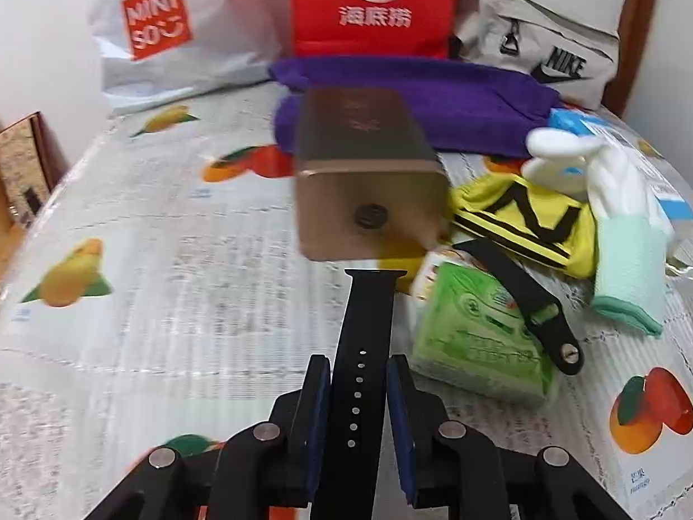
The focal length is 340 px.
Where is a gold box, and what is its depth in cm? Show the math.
Pixel: (368, 185)
Opposite edges: (293, 173), (446, 173)
Size in pixels = 446 - 293 = 153 px
Actual size ≈ 7.6 cm
Distance from the camera = focal length · actual size / size in pixels = 340 · 7.6 / 153 = 16.9 cm
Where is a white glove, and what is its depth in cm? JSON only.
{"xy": [620, 202], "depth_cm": 14.9}
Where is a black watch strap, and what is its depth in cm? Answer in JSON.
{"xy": [368, 314], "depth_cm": 14.3}
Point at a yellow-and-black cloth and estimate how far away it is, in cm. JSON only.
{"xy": [524, 220], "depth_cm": 19.2}
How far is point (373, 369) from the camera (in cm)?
12.0
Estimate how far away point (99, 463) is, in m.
0.110
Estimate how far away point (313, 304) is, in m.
0.177
